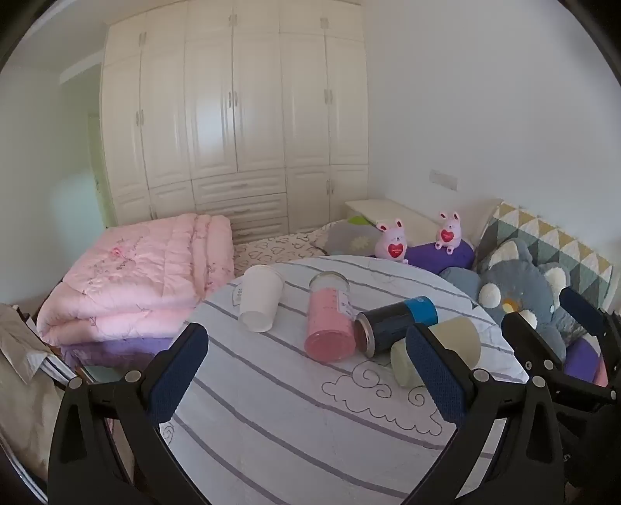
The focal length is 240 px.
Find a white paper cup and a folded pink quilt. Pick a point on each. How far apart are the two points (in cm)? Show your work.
White paper cup: pixel (259, 297), depth ~ 35.2 cm
Folded pink quilt: pixel (136, 287), depth ~ 70.8 cm
Gap across the image ~ 55.1 cm
Depth gap = 70.8 - 35.2 = 35.6 cm
Distance = sqrt(gap across the image**2 + depth gap**2) = sqrt(55.1**2 + 35.6**2) = 65.6 cm
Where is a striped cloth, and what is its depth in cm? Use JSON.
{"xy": [271, 407], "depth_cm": 23.9}
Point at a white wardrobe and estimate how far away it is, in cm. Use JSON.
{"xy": [232, 116], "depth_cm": 161.4}
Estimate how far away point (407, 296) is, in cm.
41.5
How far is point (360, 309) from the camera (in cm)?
39.5
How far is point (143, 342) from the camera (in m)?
0.735
